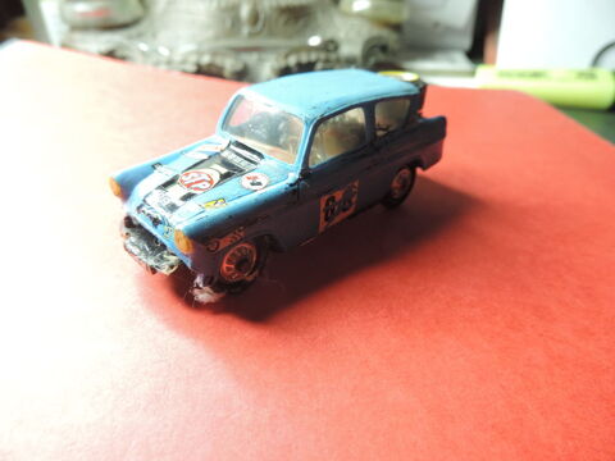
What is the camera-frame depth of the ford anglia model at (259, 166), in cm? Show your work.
Opposite edges: (124, 248), (426, 88)
Real span across the view: about 9.1 cm
Span in the image = sqrt((426 - 124)^2 + (248 - 88)^2) = 342 px
Focal length: about 430 px
Distance = focal length * real span / span in the image = 430 * 9.1 / 342 = 11.4 cm
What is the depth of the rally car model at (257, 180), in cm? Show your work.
Opposite edges: (124, 248), (426, 92)
Real span across the view: about 9.0 cm
Span in the image = sqrt((426 - 124)^2 + (248 - 92)^2) = 340 px
Distance = focal length * real span / span in the image = 430 * 9.0 / 340 = 11.4 cm
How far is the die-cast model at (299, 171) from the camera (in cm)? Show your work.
Opposite edges: (124, 248), (425, 85)
Real span across the view: about 9.1 cm
Span in the image = sqrt((425 - 124)^2 + (248 - 85)^2) = 342 px
Distance = focal length * real span / span in the image = 430 * 9.1 / 342 = 11.4 cm
